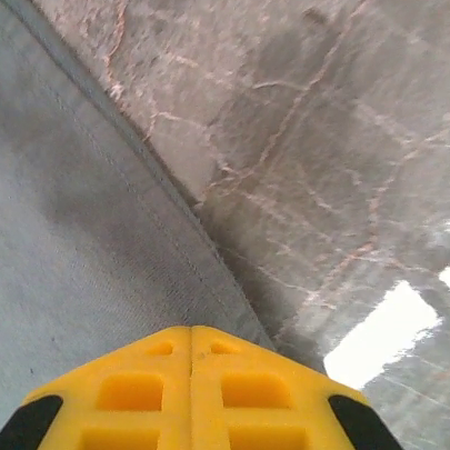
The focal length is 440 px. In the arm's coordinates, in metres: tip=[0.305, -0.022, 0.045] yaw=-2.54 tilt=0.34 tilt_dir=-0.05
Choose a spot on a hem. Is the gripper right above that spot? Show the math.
Hem: at (168, 222)
Where the gripper would land: (223, 283)
Offset right in the image ~ -0.016 m
Offset up in the image ~ 0.017 m
Image right, in the arm's axes = (cos(yaw), sin(yaw)) = (cos(-2.54), sin(-2.54)) = (-0.824, -0.566)
Image up, in the arm's axes = (-sin(yaw), cos(yaw)) = (0.566, -0.824)
Move = offset right * image right + offset up * image up = -0.016 * (-0.824, -0.566) + 0.017 * (0.566, -0.824) = (0.023, -0.005) m
New position = tip + move = (0.305, -0.022) + (0.023, -0.005) = (0.328, -0.027) m
Length of the move = sqrt(0.023**2 + (-0.005)**2) = 0.024 m
Lined up (within 0.02 m)? 0.024 >= 0.02, so no
